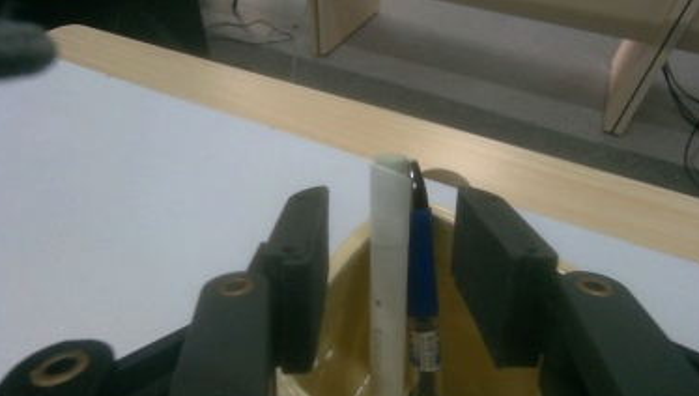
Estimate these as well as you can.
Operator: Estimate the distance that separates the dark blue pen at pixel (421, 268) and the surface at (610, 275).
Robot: Approximately 19.8 cm.
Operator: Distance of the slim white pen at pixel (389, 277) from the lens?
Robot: Approximately 12.9 cm.
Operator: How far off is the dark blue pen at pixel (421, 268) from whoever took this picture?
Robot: Approximately 12.6 cm.
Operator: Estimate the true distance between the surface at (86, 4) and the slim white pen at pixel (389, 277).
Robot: Approximately 136.6 cm.
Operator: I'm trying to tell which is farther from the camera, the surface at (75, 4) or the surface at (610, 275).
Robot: The surface at (75, 4).
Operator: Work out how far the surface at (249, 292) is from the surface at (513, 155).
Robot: Approximately 34.4 cm.
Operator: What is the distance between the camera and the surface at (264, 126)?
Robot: Approximately 35.7 cm.
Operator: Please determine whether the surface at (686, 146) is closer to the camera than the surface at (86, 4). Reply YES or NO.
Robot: NO.
